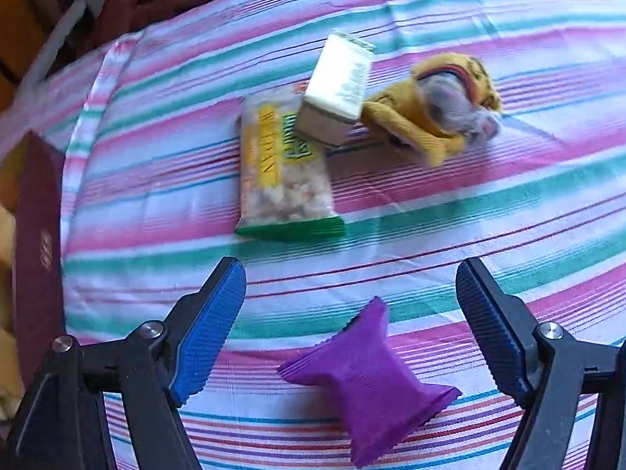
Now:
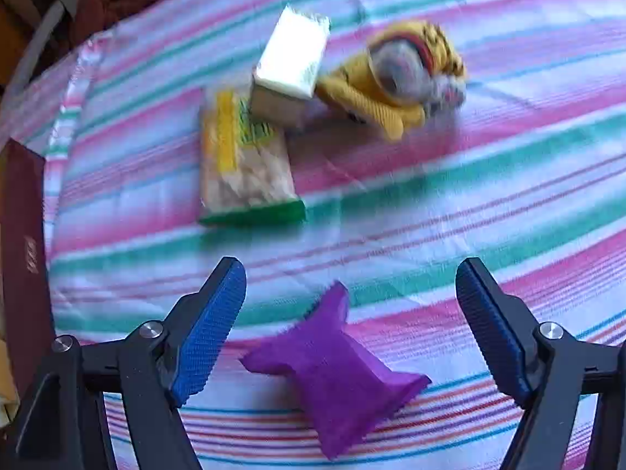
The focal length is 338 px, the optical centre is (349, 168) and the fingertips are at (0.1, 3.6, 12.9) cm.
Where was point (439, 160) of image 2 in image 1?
[473, 187]
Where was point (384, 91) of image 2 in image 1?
[430, 120]
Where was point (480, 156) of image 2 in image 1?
[510, 185]
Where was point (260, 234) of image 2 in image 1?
[297, 248]
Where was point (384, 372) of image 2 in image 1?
[416, 383]
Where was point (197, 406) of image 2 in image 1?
[220, 414]
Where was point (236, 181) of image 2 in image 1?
[278, 196]
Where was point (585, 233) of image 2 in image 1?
[602, 259]
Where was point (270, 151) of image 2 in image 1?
[313, 168]
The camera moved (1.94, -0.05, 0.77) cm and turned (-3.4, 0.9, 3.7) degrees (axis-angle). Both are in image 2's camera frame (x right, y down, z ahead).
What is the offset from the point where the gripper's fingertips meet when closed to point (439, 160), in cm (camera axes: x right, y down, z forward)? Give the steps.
Match in image 1: (473, 187)
Lens distortion: too large to triangulate
Estimated depth ≈ 17.5 cm
Right of the camera = (x − centre x) × depth ÷ focal length = (439 − 349) × 17.5 ÷ 338 = 4.7 cm
Down from the camera = (y − centre y) × depth ÷ focal length = (160 − 168) × 17.5 ÷ 338 = -0.4 cm
Offset = (right, down, depth) − fingertips = (4.7, -0.4, 17.5) − (0.1, 3.6, 12.9) = (4.6, -4.0, 4.6) cm
Is that point where the fingertips would close? no
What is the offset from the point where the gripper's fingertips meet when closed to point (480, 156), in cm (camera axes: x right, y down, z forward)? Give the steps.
Match in image 1: (510, 185)
Lens distortion: too large to triangulate
Estimated depth ≈ 17.0 cm
Right of the camera ≈ 6.9 cm
Down from the camera ≈ -0.6 cm
Offset = (right, down, depth) − fingertips = (6.9, -0.6, 17.0) − (0.1, 3.6, 12.9) = (6.8, -4.2, 4.1) cm
Is that point where the fingertips would close? no
